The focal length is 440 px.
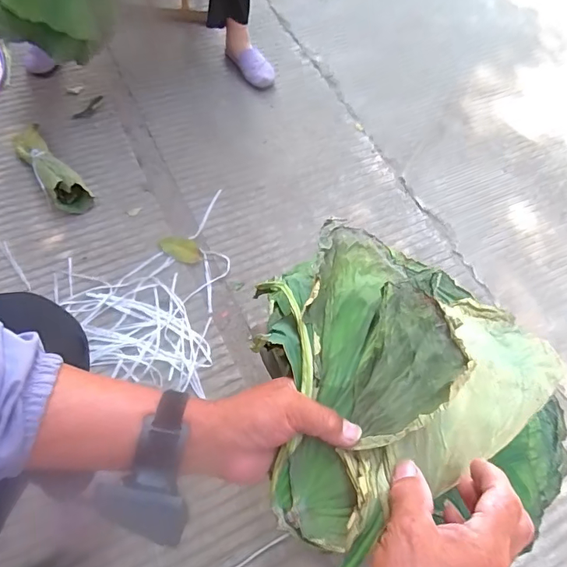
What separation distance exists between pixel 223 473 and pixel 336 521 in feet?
0.33

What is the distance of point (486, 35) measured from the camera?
1.42 meters

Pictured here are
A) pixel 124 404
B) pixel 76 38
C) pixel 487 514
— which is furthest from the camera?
pixel 76 38

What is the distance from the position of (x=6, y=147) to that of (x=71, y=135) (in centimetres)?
15.2

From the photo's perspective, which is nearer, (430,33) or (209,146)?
(209,146)

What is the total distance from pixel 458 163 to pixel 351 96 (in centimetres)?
37.4

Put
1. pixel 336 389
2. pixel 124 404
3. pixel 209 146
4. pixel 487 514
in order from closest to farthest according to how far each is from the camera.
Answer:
1. pixel 487 514
2. pixel 124 404
3. pixel 336 389
4. pixel 209 146

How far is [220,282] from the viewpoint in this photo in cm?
97.9

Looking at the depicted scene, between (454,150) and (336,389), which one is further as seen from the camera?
(454,150)

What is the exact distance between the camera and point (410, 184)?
1.14 metres

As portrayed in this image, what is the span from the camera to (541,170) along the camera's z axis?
118.1cm

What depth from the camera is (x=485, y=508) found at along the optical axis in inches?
11.68

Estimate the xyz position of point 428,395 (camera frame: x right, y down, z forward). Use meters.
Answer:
(0.117, 0.090, 0.354)

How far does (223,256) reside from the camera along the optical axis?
994mm

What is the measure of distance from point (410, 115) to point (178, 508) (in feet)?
3.99

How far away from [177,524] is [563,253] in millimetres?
1081

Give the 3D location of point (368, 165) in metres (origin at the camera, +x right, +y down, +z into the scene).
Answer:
(0.225, -0.315, 1.167)

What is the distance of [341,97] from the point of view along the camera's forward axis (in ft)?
4.22

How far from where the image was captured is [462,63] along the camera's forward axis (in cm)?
135.7

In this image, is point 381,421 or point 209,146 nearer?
point 381,421

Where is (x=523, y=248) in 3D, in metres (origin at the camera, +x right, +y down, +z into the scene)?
(0.583, -0.086, 1.062)

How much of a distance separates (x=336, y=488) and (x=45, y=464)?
0.741 feet

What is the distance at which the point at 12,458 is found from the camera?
0.30m
